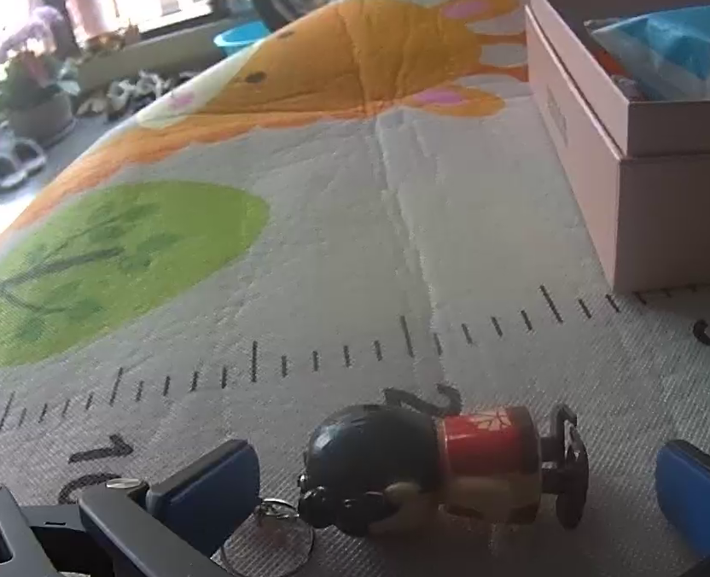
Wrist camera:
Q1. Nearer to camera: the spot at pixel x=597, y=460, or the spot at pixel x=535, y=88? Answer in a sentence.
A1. Out of the spot at pixel x=597, y=460 and the spot at pixel x=535, y=88, closest to the camera is the spot at pixel x=597, y=460.

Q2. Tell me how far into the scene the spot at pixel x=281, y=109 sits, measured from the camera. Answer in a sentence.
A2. The estimated depth of the spot at pixel x=281, y=109 from the camera is 15.1 inches.

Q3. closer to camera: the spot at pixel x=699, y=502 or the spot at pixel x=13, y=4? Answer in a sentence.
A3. Looking at the spot at pixel x=699, y=502 and the spot at pixel x=13, y=4, the camera sits closer to the spot at pixel x=699, y=502.

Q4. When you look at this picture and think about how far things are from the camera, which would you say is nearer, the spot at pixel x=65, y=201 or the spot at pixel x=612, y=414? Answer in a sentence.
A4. Between the spot at pixel x=65, y=201 and the spot at pixel x=612, y=414, the lens is nearest to the spot at pixel x=612, y=414.

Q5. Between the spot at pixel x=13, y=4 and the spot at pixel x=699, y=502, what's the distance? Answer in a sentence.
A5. The spot at pixel x=699, y=502 lies at a distance from the spot at pixel x=13, y=4 of about 113.1 inches.

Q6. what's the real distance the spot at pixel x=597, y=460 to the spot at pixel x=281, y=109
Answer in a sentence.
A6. As the crow flies, the spot at pixel x=597, y=460 to the spot at pixel x=281, y=109 is 11.8 inches.

